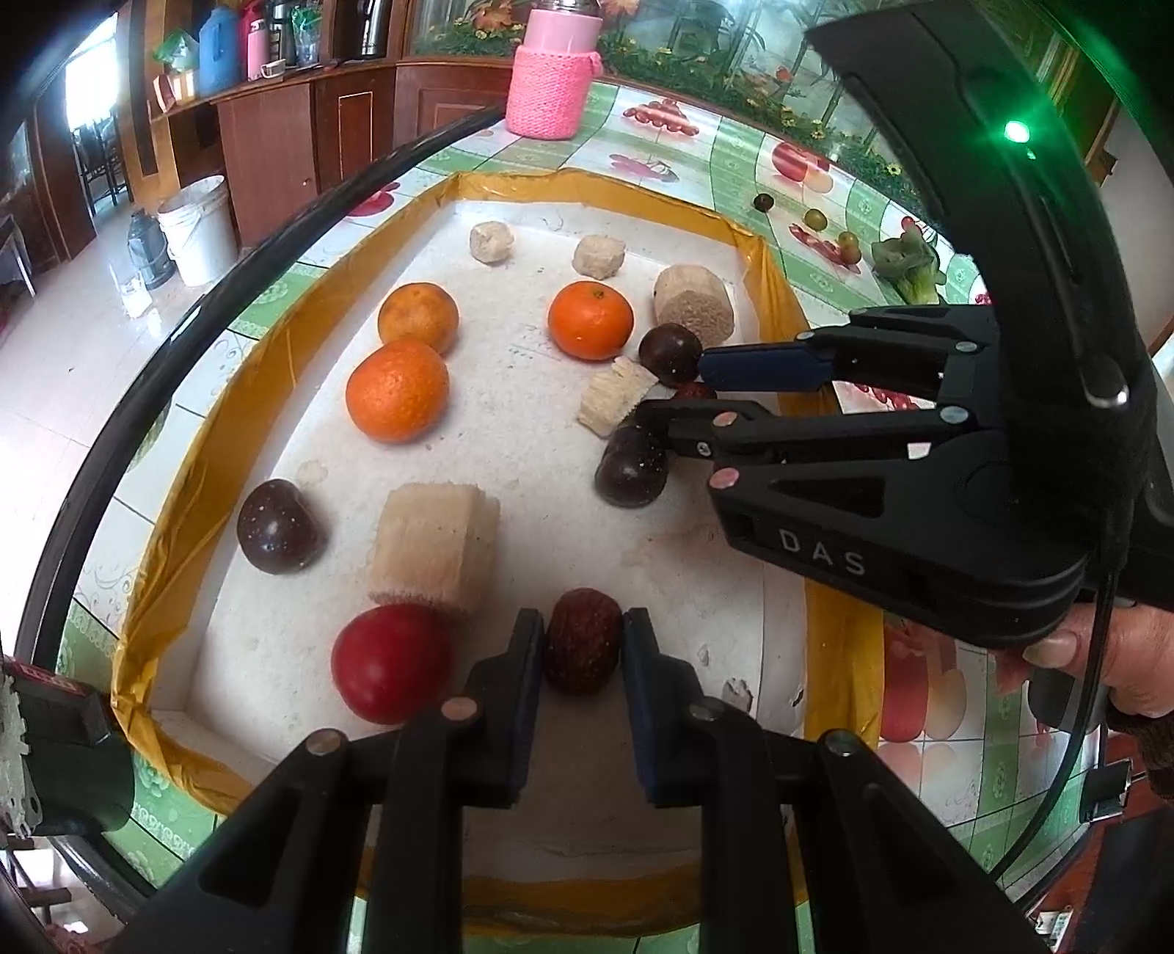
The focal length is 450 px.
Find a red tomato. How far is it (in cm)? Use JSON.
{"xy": [393, 654], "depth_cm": 9.3}
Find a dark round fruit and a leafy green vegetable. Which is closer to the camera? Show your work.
Dark round fruit: at (670, 349), depth ≈ 17.3 cm
Leafy green vegetable: at (907, 260), depth ≈ 32.5 cm
Depths: 17.3 < 32.5
Closer: dark round fruit
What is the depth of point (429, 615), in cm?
10.3
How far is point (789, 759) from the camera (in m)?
0.066
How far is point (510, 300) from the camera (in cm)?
19.6
